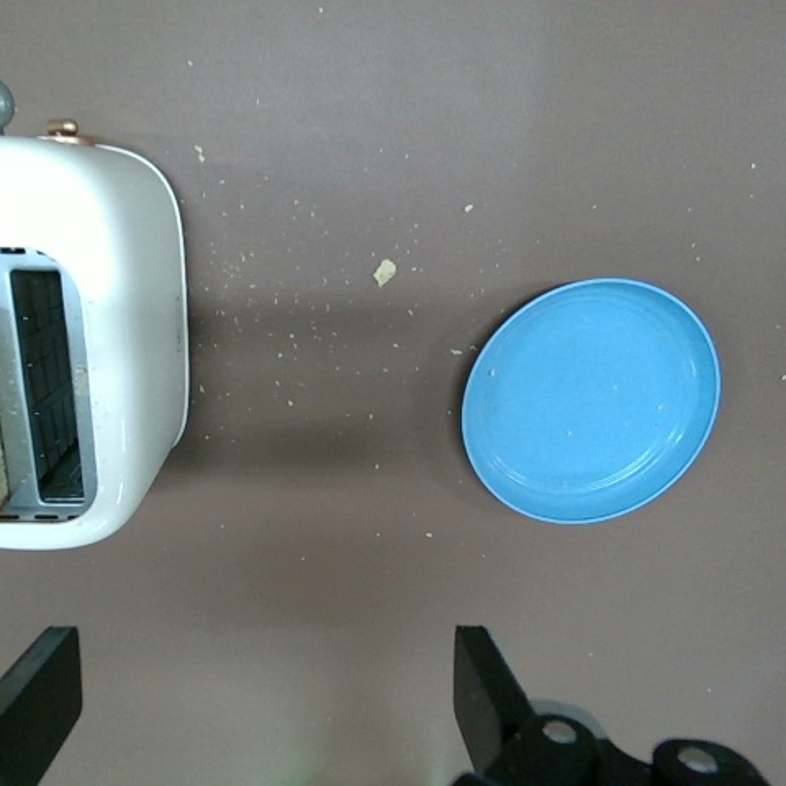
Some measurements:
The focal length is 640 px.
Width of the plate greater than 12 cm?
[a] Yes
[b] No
a
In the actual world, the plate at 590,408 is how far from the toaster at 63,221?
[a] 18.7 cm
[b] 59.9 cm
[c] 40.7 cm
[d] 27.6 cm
c
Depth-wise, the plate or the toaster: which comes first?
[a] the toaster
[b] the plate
a
